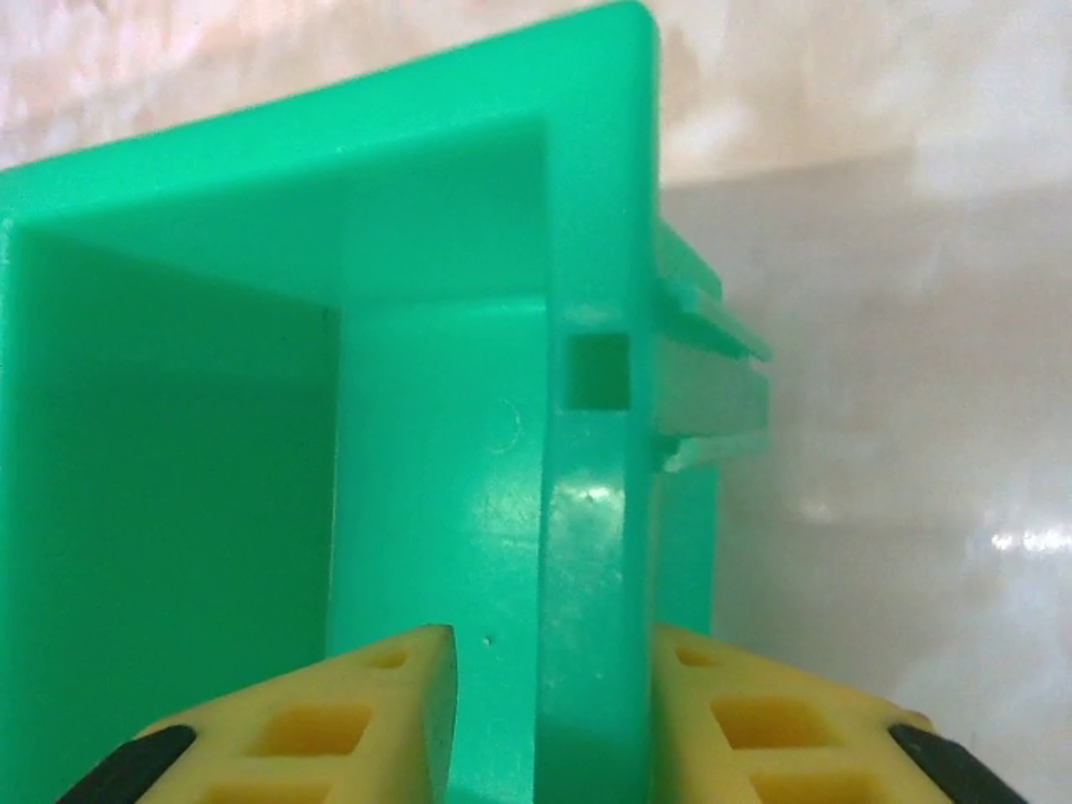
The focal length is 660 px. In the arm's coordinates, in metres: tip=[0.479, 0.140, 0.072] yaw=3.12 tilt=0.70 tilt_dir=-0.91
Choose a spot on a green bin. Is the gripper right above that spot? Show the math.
Green bin: pixel (337, 153)
Where the gripper would land: (664, 584)
Error right in the picture ≈ -0.017 m
Error up in the picture ≈ 0.068 m
Picture right, in the arm's axes = (cos(yaw), sin(yaw)) = (cos(3.12), sin(3.12)) = (-1.000, 0.022)
Picture up, in the arm's axes = (-sin(yaw), cos(yaw)) = (-0.022, -1.000)
Move = error right * picture right + error up * picture up = -0.017 * (-1.000, 0.022) + 0.068 * (-0.022, -1.000) = (0.016, -0.068) m
New position = tip + move = (0.479, 0.140) + (0.016, -0.068) = (0.495, 0.072) m
Length of the move = sqrt(0.016^2 + (-0.068)^2) = 0.070 m
Lined up (within 0.02 m)? 0.070 >= 0.02, so no
